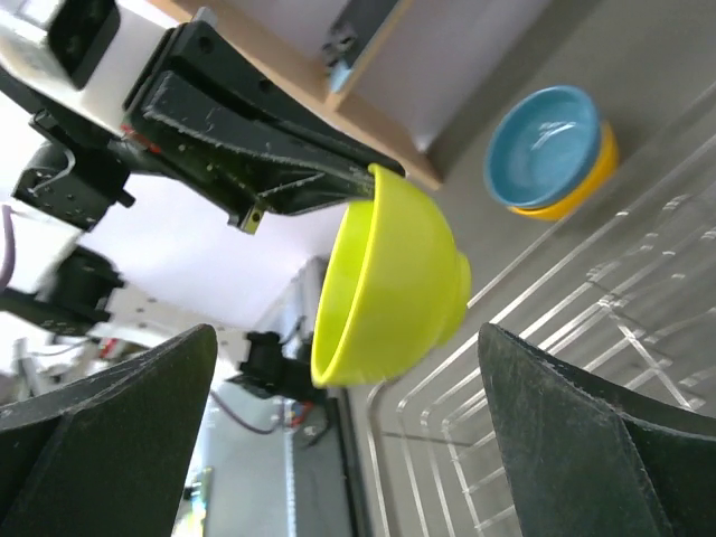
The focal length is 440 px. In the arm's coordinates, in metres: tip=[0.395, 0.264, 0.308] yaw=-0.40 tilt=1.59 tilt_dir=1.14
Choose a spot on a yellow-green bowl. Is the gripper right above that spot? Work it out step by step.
Yellow-green bowl: pixel (396, 285)
Spot straight below the gripper: (685, 488)
Gap right in the picture ≈ 0.006 m (measured in the arm's xy plane; from this camera angle, the point appears left of the landing spot)
Gap up in the picture ≈ 0.027 m
Picture right, in the arm's axes = (cos(yaw), sin(yaw)) = (cos(-0.40), sin(-0.40)) = (0.921, -0.389)
Picture up, in the arm's axes = (-sin(yaw), cos(yaw)) = (0.389, 0.921)
Move = gap right × picture right + gap up × picture up = 0.006 × (0.921, -0.389) + 0.027 × (0.389, 0.921) = (0.016, 0.023) m
Target = tip + move = (0.395, 0.264) + (0.016, 0.023) = (0.411, 0.287) m
Distance to move = √(0.016² + 0.023²) = 0.028 m
Lined up (within 0.02 m)? 0.028 ≥ 0.02, so no
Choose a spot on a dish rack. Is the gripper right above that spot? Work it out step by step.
Dish rack: pixel (622, 308)
Spot straight below the gripper: (685, 488)
Gap right in the picture ≈ 0.018 m (measured in the arm's xy plane; from this camera angle, the point appears left of the landing spot)
Gap up in the picture ≈ 0.138 m
Picture right, in the arm's axes = (cos(yaw), sin(yaw)) = (cos(-0.40), sin(-0.40)) = (0.921, -0.389)
Picture up, in the arm's axes = (-sin(yaw), cos(yaw)) = (0.389, 0.921)
Move = gap right × picture right + gap up × picture up = 0.018 × (0.921, -0.389) + 0.138 × (0.389, 0.921) = (0.070, 0.120) m
Target = tip + move = (0.395, 0.264) + (0.070, 0.120) = (0.465, 0.384) m
Distance to move = √(0.070² + 0.120²) = 0.139 m
Lined up (within 0.02 m)? 0.139 ≥ 0.02, so no
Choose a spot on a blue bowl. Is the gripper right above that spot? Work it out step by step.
Blue bowl: pixel (545, 144)
Spot straight below the gripper: (685, 488)
Gap right in the picture ≈ 0.035 m (measured in the arm's xy plane; from this camera angle, the point appears left of the landing spot)
Gap up in the picture ≈ 0.312 m
Picture right, in the arm's axes = (cos(yaw), sin(yaw)) = (cos(-0.40), sin(-0.40)) = (0.921, -0.389)
Picture up, in the arm's axes = (-sin(yaw), cos(yaw)) = (0.389, 0.921)
Move = gap right × picture right + gap up × picture up = 0.035 × (0.921, -0.389) + 0.312 × (0.389, 0.921) = (0.154, 0.274) m
Target = tip + move = (0.395, 0.264) + (0.154, 0.274) = (0.549, 0.538) m
Distance to move = √(0.154² + 0.274²) = 0.314 m
Lined up (within 0.02 m)? 0.314 ≥ 0.02, so no
